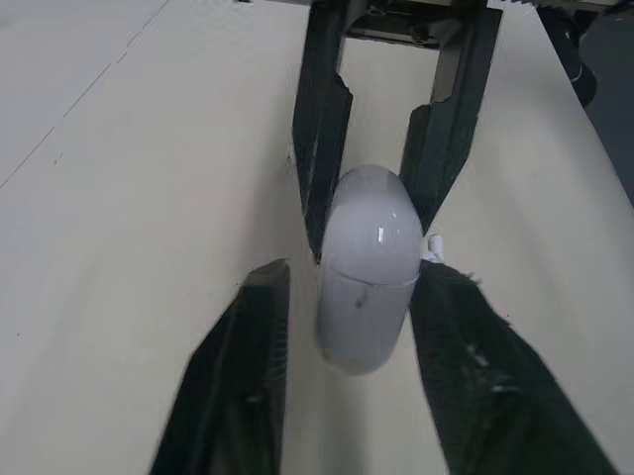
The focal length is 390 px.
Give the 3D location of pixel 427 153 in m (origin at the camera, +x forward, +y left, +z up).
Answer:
(0.096, -0.027, 0.021)

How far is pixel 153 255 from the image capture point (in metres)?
0.214

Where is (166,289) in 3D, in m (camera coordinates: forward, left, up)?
(0.201, 0.078, -0.027)

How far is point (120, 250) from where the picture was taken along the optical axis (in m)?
0.217

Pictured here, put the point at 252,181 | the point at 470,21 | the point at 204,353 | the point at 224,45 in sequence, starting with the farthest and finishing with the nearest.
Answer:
the point at 224,45 > the point at 252,181 > the point at 470,21 > the point at 204,353

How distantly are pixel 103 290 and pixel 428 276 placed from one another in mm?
183

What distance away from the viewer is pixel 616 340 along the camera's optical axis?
0.590ft

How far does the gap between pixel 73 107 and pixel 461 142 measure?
318mm

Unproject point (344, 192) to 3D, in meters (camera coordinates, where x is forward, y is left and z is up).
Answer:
(0.082, -0.005, 0.009)

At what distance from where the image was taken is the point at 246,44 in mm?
355

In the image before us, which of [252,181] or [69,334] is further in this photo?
[252,181]

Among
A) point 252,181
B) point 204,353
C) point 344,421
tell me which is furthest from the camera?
point 252,181

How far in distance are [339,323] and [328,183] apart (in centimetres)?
3.8

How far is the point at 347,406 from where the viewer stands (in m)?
0.163

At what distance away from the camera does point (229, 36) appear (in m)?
0.367

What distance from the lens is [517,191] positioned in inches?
9.41

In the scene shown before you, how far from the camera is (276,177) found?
249mm

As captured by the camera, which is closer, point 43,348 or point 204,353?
point 204,353

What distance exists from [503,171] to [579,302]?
0.311 ft

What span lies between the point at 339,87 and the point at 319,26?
1.5 centimetres

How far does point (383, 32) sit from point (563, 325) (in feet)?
0.520

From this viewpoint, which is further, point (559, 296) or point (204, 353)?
point (559, 296)

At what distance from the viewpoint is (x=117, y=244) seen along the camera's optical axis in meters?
0.219
